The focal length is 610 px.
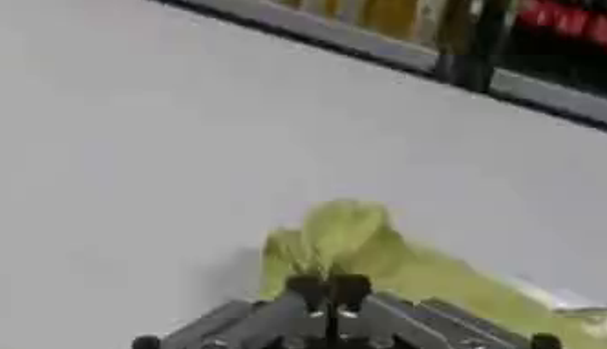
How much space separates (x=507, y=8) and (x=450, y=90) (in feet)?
1.465

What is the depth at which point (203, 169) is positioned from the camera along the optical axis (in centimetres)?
34.7

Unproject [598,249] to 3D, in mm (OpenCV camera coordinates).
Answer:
(191, 48, 397)

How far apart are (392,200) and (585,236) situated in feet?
0.458

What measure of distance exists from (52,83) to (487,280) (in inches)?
11.52

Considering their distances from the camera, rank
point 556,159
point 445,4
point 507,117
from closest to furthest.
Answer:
point 556,159
point 507,117
point 445,4

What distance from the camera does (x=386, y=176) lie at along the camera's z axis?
16.01 inches

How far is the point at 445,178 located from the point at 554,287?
117 millimetres

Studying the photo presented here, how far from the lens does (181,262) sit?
26.5 centimetres

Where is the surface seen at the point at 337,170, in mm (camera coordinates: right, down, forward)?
(22, -3, 395)

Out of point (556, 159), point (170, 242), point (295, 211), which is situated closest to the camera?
point (170, 242)

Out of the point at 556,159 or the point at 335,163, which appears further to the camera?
the point at 556,159

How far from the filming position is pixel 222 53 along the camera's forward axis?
21.52 inches

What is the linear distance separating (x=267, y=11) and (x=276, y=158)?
0.804 meters

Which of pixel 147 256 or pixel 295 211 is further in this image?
pixel 295 211

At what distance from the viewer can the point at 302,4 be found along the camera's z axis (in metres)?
1.140

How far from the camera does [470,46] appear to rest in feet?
3.408

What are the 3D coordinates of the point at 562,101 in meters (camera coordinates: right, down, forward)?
(0.489, -0.140, 1.144)

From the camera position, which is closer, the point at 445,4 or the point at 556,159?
the point at 556,159

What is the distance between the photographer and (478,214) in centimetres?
39.4

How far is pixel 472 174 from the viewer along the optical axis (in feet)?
1.484

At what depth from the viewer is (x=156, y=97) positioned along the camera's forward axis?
16.39 inches

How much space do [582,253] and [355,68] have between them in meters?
0.311
